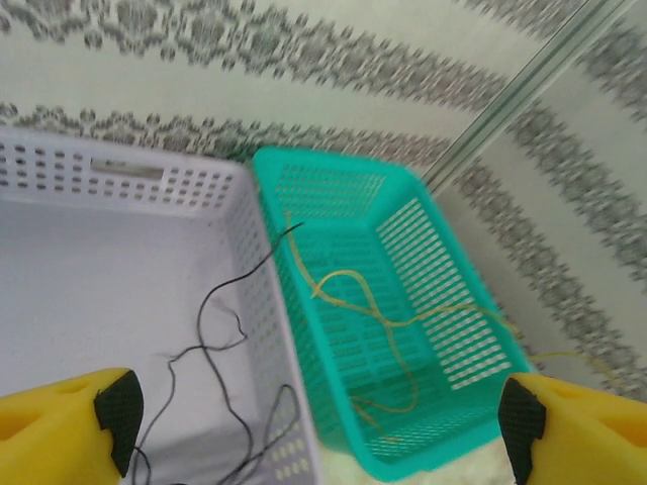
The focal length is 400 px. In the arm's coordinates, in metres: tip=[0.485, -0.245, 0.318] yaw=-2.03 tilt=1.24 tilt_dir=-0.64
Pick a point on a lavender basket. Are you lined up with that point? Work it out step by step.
Lavender basket: at (71, 192)
Where the gripper would land if lowered vertically: below the picture
Offset right in the picture ≈ -0.144 m
Offset up in the picture ≈ 0.269 m
Picture right, in the arm's axes = (cos(yaw), sin(yaw)) = (cos(-2.03), sin(-2.03)) = (-0.443, -0.896)
Picture up, in the arm's axes = (-sin(yaw), cos(yaw)) = (0.896, -0.443)
Move = offset right × picture right + offset up × picture up = -0.144 × (-0.443, -0.896) + 0.269 × (0.896, -0.443) = (0.305, 0.010) m
Goal = tip + move = (0.485, -0.245) + (0.305, 0.010) = (0.790, -0.235) m
Length of the move = √(0.305² + 0.010²) = 0.305 m
Lined up (within 0.02 m)? 0.305 ≥ 0.02, so no
